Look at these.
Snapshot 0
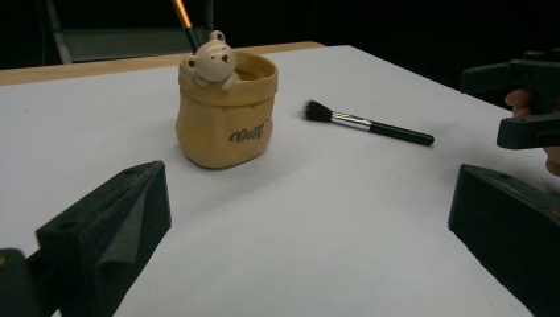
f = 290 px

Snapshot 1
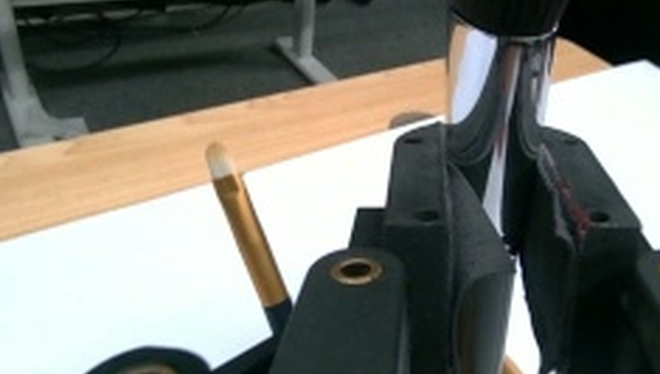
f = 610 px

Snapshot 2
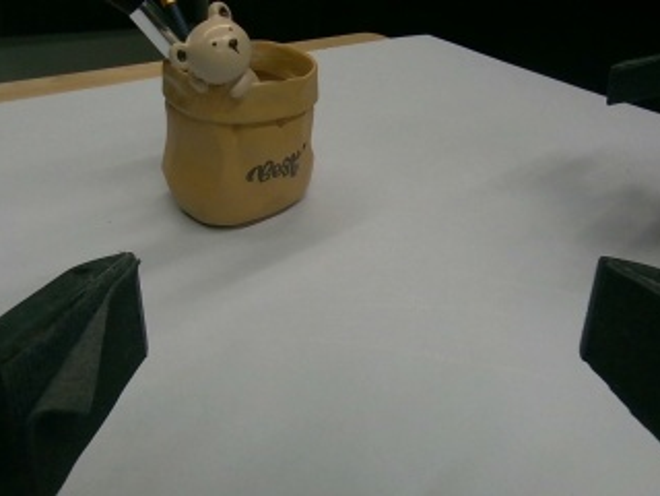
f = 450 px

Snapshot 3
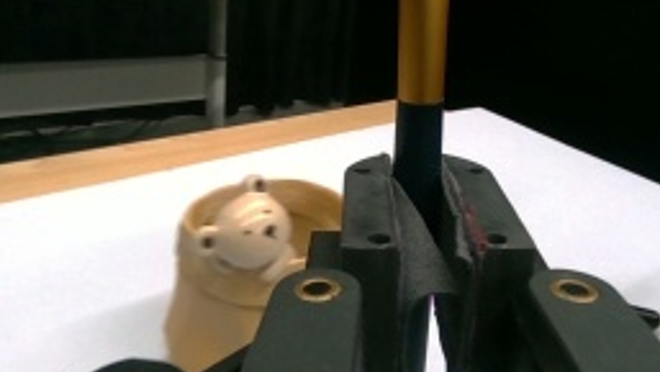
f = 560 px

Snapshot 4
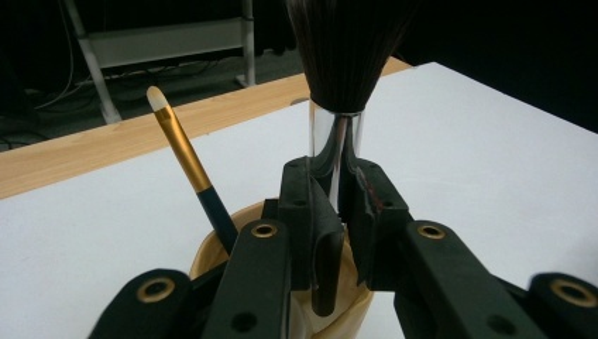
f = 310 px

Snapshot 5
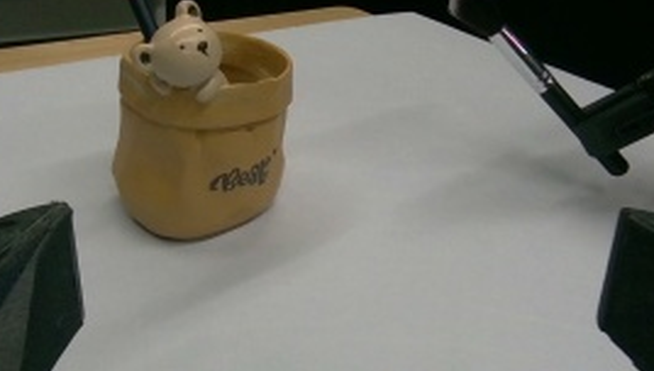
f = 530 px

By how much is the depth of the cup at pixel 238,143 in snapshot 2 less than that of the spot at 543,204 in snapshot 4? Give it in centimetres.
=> 5.9 cm
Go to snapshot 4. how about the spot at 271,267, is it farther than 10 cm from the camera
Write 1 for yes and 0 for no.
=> 0
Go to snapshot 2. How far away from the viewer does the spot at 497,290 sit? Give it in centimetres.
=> About 22.8 cm
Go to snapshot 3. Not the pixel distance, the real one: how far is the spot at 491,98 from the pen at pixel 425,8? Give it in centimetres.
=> About 142.7 cm
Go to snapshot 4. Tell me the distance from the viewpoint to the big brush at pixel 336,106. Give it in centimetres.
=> About 8.2 cm
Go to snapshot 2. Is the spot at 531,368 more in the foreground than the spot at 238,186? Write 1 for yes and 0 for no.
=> 1
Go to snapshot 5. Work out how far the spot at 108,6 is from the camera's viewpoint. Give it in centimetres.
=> About 163.0 cm
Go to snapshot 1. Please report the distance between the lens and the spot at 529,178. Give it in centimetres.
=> About 9.2 cm
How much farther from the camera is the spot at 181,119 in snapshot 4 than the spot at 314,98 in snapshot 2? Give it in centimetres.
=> 12.4 cm
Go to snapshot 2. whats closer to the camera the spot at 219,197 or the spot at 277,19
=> The spot at 219,197
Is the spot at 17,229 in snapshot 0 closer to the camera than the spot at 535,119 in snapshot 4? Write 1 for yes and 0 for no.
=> 1
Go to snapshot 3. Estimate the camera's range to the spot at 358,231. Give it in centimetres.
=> About 8.1 cm
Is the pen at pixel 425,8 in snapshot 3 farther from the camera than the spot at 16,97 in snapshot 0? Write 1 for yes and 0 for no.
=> 0
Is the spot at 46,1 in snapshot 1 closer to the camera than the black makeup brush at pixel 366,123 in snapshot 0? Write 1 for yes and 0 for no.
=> 0
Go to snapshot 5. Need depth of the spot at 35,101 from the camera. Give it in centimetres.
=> About 33.5 cm
